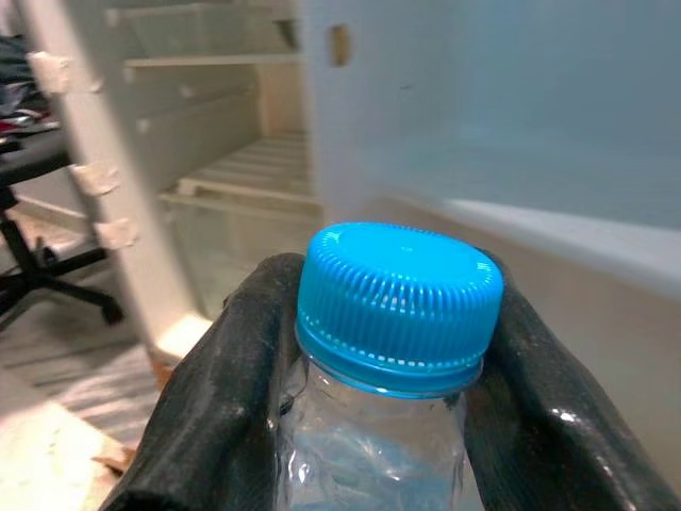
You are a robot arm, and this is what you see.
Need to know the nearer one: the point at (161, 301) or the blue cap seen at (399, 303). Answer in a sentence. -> That's the blue cap seen at (399, 303).
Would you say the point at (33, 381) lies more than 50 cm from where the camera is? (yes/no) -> Yes.
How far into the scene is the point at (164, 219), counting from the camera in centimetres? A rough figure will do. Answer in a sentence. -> The camera is 64 cm from the point at (164, 219).
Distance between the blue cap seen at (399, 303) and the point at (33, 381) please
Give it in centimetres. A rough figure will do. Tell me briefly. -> About 119 cm.
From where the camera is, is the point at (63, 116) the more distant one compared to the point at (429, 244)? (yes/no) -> Yes.
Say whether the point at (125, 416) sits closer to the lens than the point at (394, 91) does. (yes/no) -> No.
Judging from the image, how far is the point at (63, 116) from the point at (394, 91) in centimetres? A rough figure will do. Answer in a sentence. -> That's roughly 47 cm.
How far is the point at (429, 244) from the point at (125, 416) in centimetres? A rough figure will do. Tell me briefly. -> approx 97 cm
